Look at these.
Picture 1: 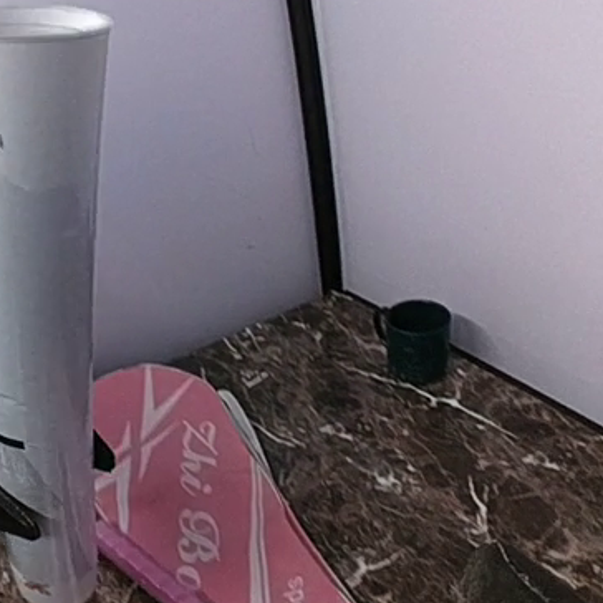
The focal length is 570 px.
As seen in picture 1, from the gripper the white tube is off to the left.
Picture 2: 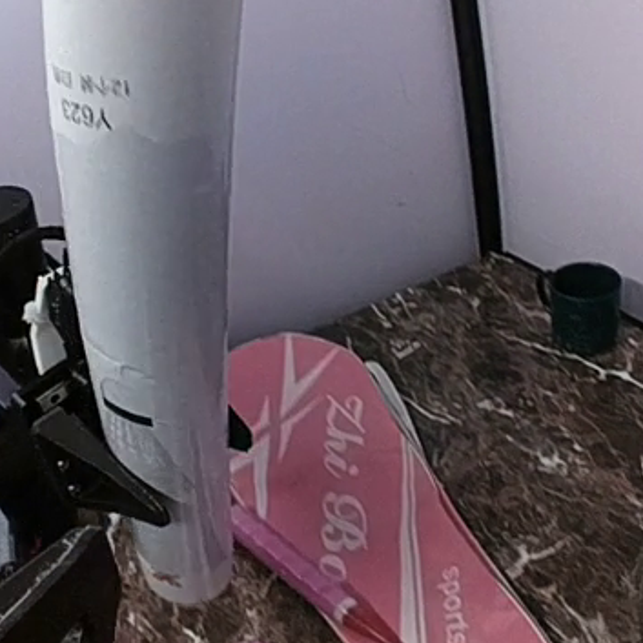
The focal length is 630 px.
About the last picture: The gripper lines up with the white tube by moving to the left.
